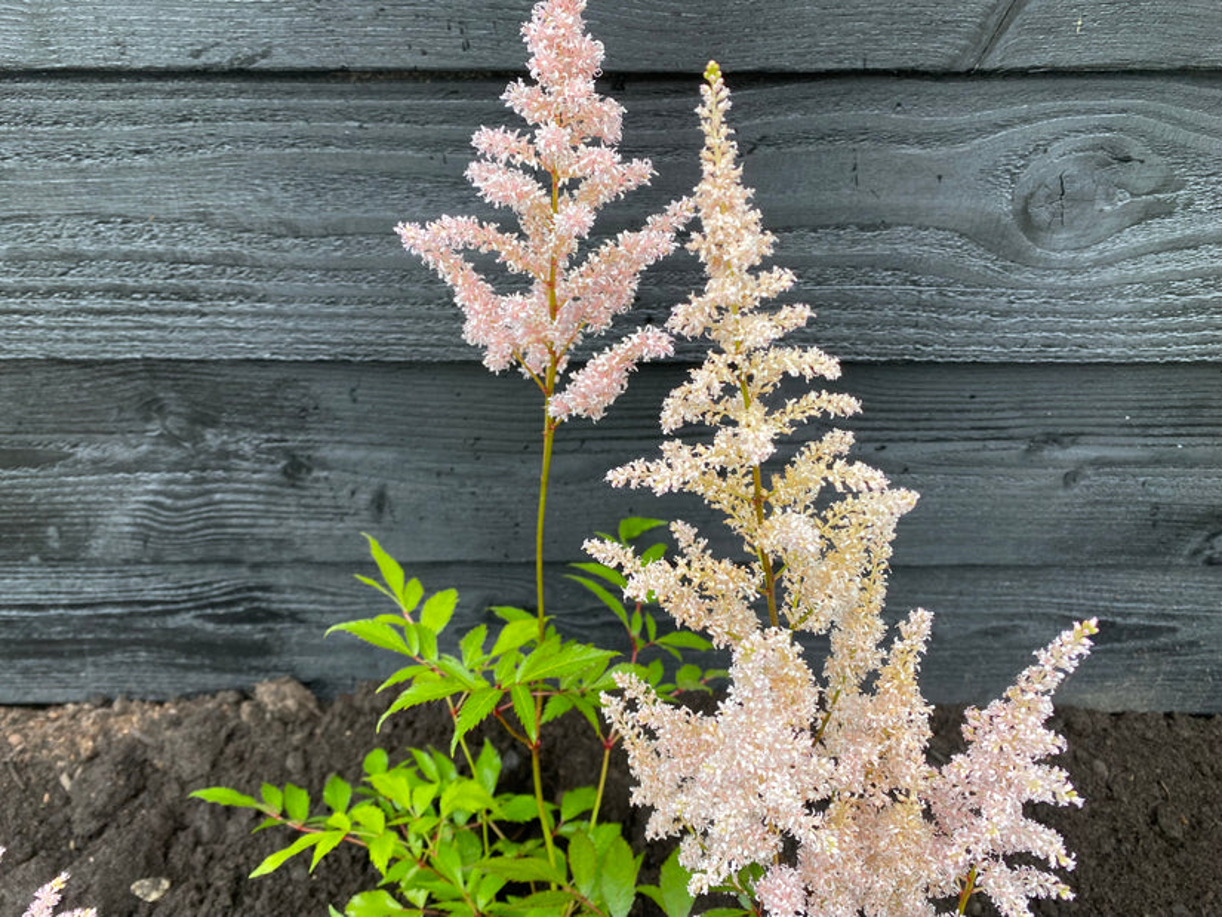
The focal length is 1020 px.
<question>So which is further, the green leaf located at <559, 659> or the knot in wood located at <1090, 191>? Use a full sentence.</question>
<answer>Between the green leaf located at <559, 659> and the knot in wood located at <1090, 191>, the more distant from the lens is the knot in wood.</answer>
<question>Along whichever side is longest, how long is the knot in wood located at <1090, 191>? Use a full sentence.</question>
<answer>The length of the knot in wood located at <1090, 191> is about 93 millimetres.</answer>
